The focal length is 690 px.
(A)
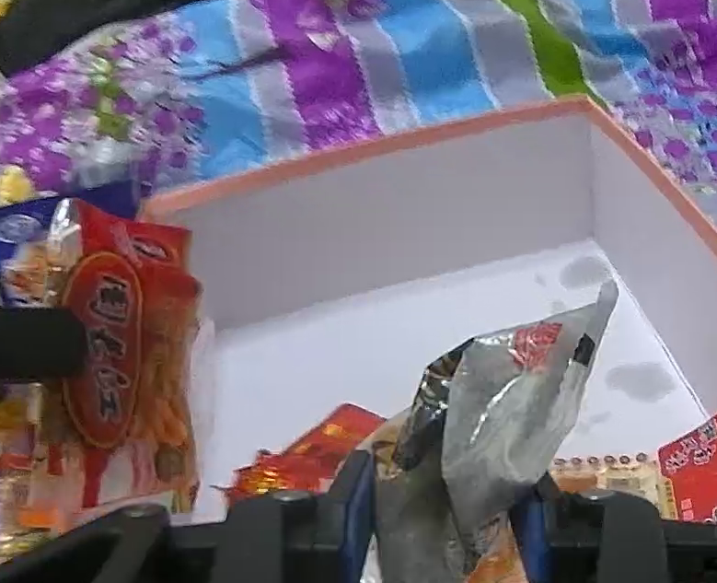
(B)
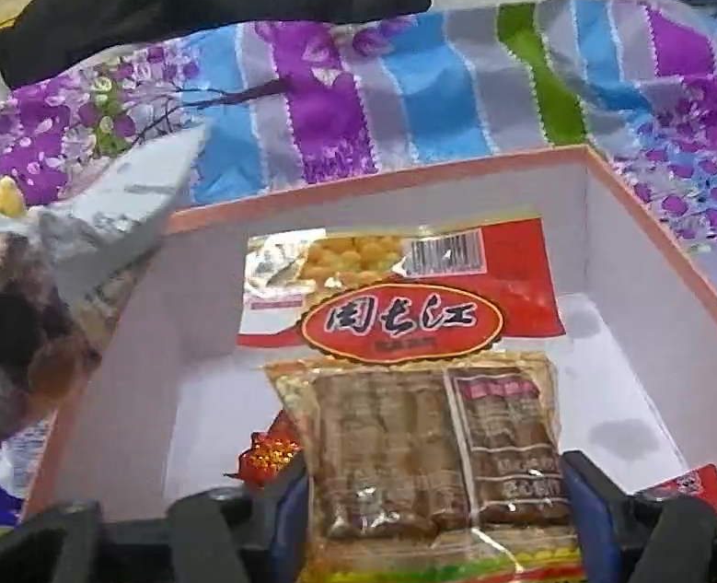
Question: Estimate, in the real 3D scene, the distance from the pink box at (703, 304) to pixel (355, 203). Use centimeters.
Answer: 23.2

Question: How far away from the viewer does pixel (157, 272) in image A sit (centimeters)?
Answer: 20.7

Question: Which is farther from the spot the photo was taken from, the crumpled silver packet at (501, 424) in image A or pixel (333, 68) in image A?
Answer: pixel (333, 68) in image A

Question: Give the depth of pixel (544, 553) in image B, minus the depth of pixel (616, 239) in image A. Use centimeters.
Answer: -32.7

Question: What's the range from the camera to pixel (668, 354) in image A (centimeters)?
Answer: 38.6

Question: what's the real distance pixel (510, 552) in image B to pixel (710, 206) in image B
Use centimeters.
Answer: 51.4

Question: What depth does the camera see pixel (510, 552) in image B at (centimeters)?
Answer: 11.8

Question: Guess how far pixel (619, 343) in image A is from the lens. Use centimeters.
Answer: 40.6

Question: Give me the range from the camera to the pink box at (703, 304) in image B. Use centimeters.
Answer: 29.0

